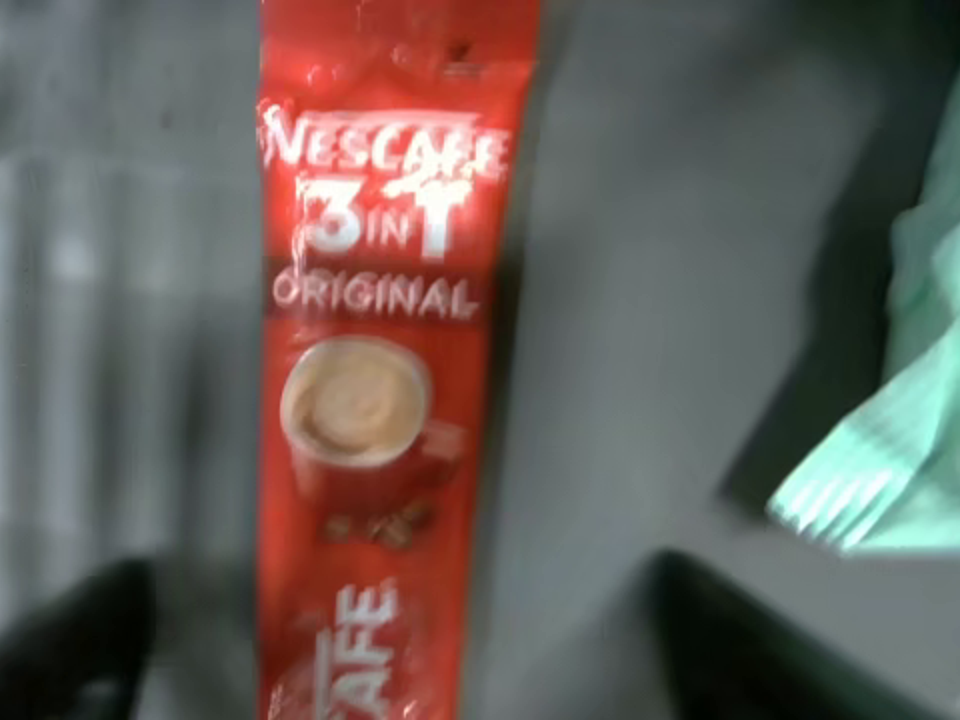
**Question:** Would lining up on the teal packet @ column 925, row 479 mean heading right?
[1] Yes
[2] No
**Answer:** [1]

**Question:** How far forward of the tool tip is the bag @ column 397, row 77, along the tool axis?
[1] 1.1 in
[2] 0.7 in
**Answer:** [2]

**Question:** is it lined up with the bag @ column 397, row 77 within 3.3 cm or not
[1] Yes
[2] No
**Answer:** [2]

